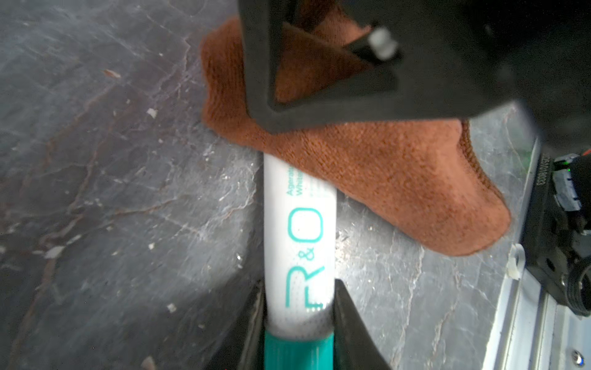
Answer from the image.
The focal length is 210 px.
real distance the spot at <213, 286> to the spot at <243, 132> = 6.8cm.
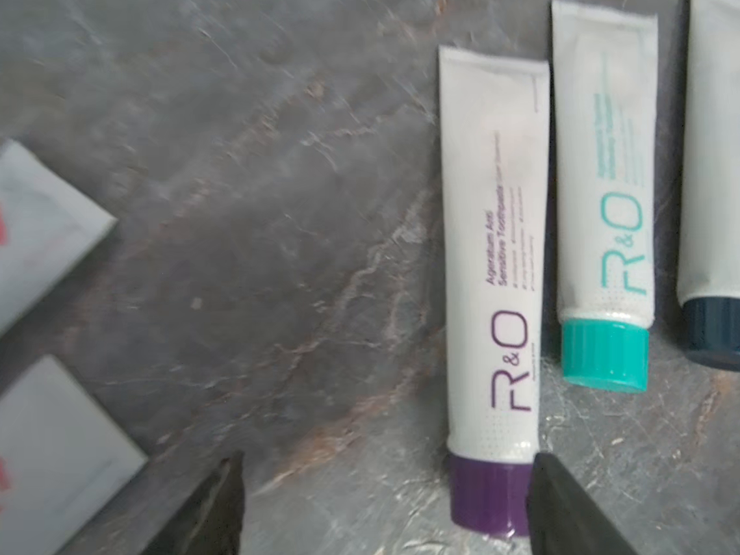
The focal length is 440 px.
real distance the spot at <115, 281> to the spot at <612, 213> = 17.8cm.
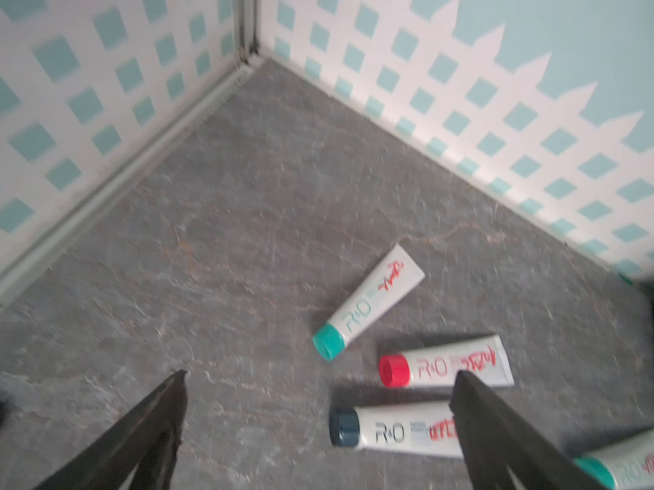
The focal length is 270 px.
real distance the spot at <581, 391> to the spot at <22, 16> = 64.4cm.
